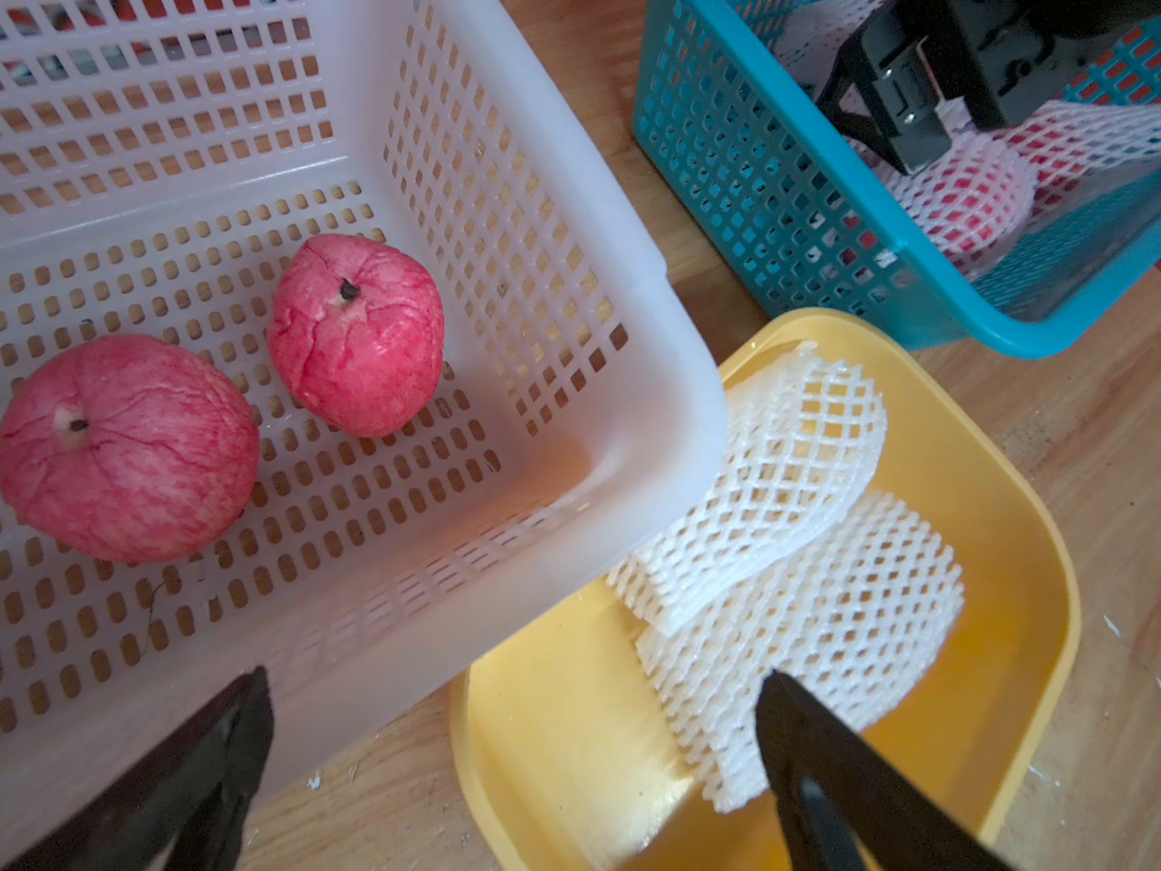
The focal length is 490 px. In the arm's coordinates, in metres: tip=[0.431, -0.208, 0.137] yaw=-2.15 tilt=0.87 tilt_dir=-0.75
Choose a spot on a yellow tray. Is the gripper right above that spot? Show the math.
Yellow tray: at (582, 790)
Where the gripper would land: (462, 664)
Error right in the picture ~ 0.049 m
Error up in the picture ~ -0.043 m
Picture right, in the arm's axes = (cos(yaw), sin(yaw)) = (cos(-2.15), sin(-2.15)) = (-0.547, -0.837)
Picture up, in the arm's axes = (-sin(yaw), cos(yaw)) = (0.837, -0.547)
Move = error right * picture right + error up * picture up = 0.049 * (-0.547, -0.837) + (-0.043) * (0.837, -0.547) = (-0.063, -0.017) m
New position = tip + move = (0.431, -0.208) + (-0.063, -0.017) = (0.368, -0.225) m
Distance to move = sqrt((-0.063)**2 + (-0.017)**2) = 0.065 m
Lined up (within 0.02 m)? 0.065 >= 0.02, so no
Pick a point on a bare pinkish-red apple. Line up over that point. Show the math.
Bare pinkish-red apple: at (127, 448)
Where the gripper would land: (462, 664)
Error right in the picture ~ -0.106 m
Error up in the picture ~ 0.058 m
Picture right, in the arm's axes = (cos(yaw), sin(yaw)) = (cos(-2.15), sin(-2.15)) = (-0.547, -0.837)
Picture up, in the arm's axes = (-sin(yaw), cos(yaw)) = (0.837, -0.547)
Move = error right * picture right + error up * picture up = -0.106 * (-0.547, -0.837) + 0.058 * (0.837, -0.547) = (0.107, 0.057) m
New position = tip + move = (0.431, -0.208) + (0.107, 0.057) = (0.538, -0.151) m
Distance to move = sqrt(0.107**2 + 0.057**2) = 0.121 m
Lined up already (within 0.02 m)? 0.121 >= 0.02, so no
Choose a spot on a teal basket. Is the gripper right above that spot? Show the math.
Teal basket: at (800, 215)
Where the gripper would land: (462, 664)
Error right in the picture ~ 0.152 m
Error up in the picture ~ 0.186 m
Picture right, in the arm's axes = (cos(yaw), sin(yaw)) = (cos(-2.15), sin(-2.15)) = (-0.547, -0.837)
Picture up, in the arm's axes = (-sin(yaw), cos(yaw)) = (0.837, -0.547)
Move = error right * picture right + error up * picture up = 0.152 * (-0.547, -0.837) + 0.186 * (0.837, -0.547) = (0.073, -0.229) m
New position = tip + move = (0.431, -0.208) + (0.073, -0.229) = (0.504, -0.437) m
Distance to move = sqrt(0.073**2 + (-0.229)**2) = 0.240 m
Lined up (within 0.02 m)? 0.240 >= 0.02, so no
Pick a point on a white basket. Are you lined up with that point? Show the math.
White basket: at (93, 194)
Where the gripper would land: (462, 664)
Error right in the picture ~ -0.174 m
Error up in the picture ~ 0.184 m
Picture right, in the arm's axes = (cos(yaw), sin(yaw)) = (cos(-2.15), sin(-2.15)) = (-0.547, -0.837)
Picture up, in the arm's axes = (-sin(yaw), cos(yaw)) = (0.837, -0.547)
Move = error right * picture right + error up * picture up = -0.174 * (-0.547, -0.837) + 0.184 * (0.837, -0.547) = (0.249, 0.045) m
New position = tip + move = (0.431, -0.208) + (0.249, 0.045) = (0.680, -0.163) m
Distance to move = sqrt(0.249**2 + 0.045**2) = 0.253 m
Lined up (within 0.02 m)? 0.253 >= 0.02, so no
